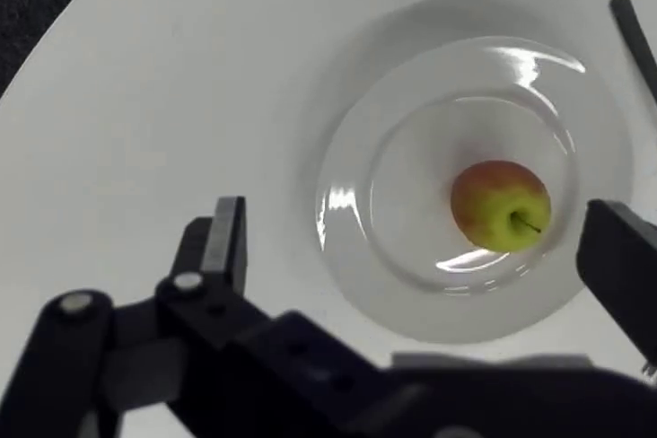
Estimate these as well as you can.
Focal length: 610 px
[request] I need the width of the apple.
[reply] approximately 2.6 inches
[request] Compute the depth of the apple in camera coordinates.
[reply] approximately 16.6 inches
